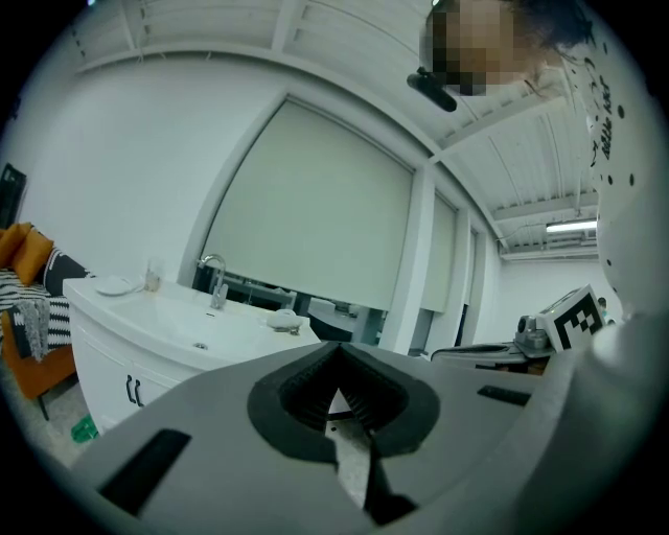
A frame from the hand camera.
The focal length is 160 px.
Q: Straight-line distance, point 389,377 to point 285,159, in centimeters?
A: 105.9 centimeters
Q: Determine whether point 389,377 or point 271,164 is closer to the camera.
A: point 389,377
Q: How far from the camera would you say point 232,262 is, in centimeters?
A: 71.1 centimeters
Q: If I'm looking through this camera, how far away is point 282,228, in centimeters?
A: 80.4 centimeters
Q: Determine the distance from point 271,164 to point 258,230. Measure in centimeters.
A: 40.0 centimeters
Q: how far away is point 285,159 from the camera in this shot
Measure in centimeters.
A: 80.5 centimeters
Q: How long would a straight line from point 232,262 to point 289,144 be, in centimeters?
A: 77.4 centimeters
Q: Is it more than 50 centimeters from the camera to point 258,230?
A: yes
